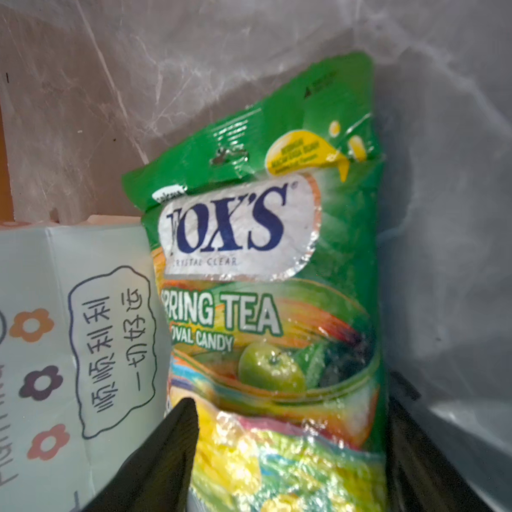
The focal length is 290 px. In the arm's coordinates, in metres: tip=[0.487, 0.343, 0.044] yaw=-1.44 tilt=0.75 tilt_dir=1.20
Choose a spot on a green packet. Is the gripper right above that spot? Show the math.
Green packet: at (254, 199)
Where the gripper would land: (282, 411)
Error right in the picture ≈ -0.011 m
Error up in the picture ≈ 0.064 m
Picture right, in the arm's axes = (cos(yaw), sin(yaw)) = (cos(-1.44), sin(-1.44)) = (0.130, -0.991)
Picture up, in the arm's axes = (-sin(yaw), cos(yaw)) = (0.991, 0.130)
Move = error right · picture right + error up · picture up = -0.011 · (0.130, -0.991) + 0.064 · (0.991, 0.130) = (0.062, 0.019) m
Target = tip + move = (0.487, 0.343) + (0.062, 0.019) = (0.549, 0.362) m
Length of the move = √(0.062² + 0.019²) = 0.065 m
Lined up (within 0.02 m)? 0.065 ≥ 0.02, so no
